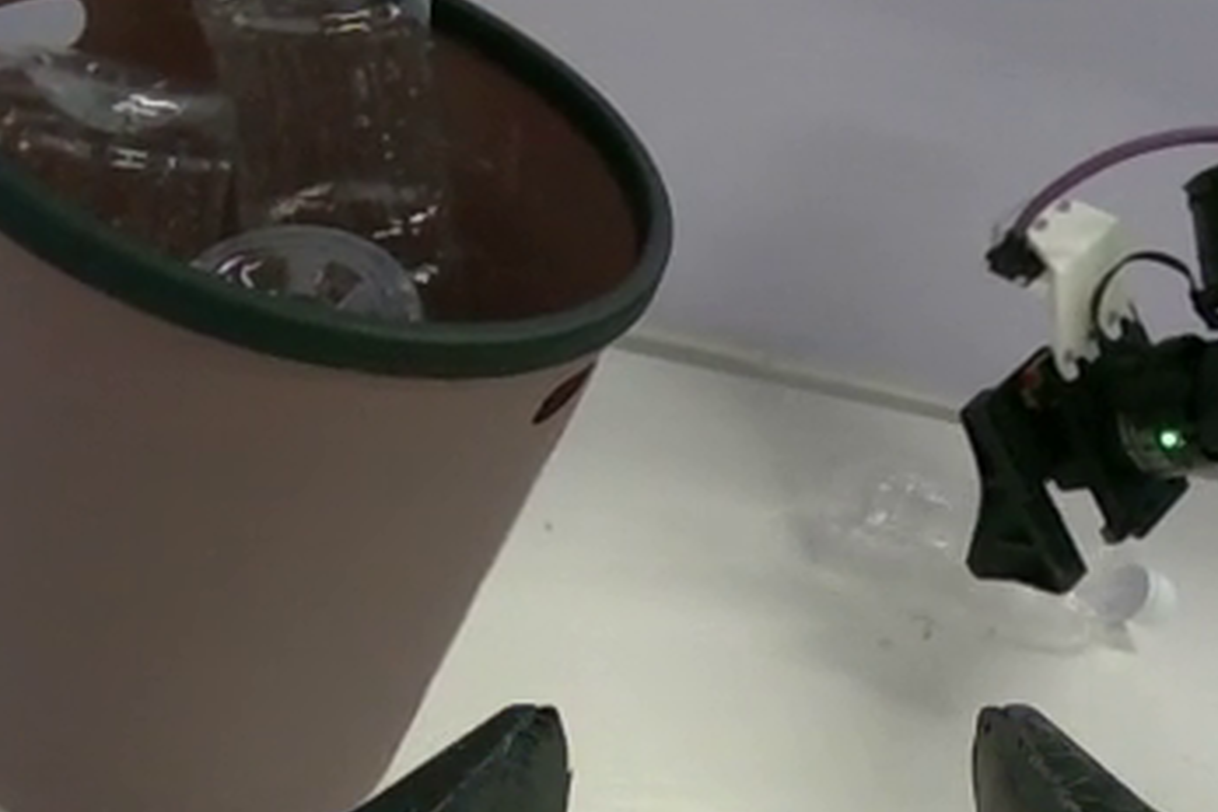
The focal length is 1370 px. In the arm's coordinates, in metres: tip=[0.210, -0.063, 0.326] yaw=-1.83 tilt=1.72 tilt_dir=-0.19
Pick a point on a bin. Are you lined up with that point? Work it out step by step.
Bin: pixel (218, 568)
Where the gripper would land if lowered vertically: below the image
Error right in the image ≈ -0.085 m
Error up in the image ≈ 0.163 m
Image right, in the arm's axes = (cos(yaw), sin(yaw)) = (cos(-1.83), sin(-1.83)) = (-0.256, -0.967)
Image up, in the arm's axes = (-sin(yaw), cos(yaw)) = (0.967, -0.256)
Move = error right · image right + error up · image up = -0.085 · (-0.256, -0.967) + 0.163 · (0.967, -0.256) = (0.179, 0.040) m
New position = tip + move = (0.210, -0.063) + (0.179, 0.040) = (0.389, -0.023) m
Length of the move = √(0.179² + 0.040²) = 0.183 m
Lined up (within 0.02 m)? 0.183 ≥ 0.02, so no
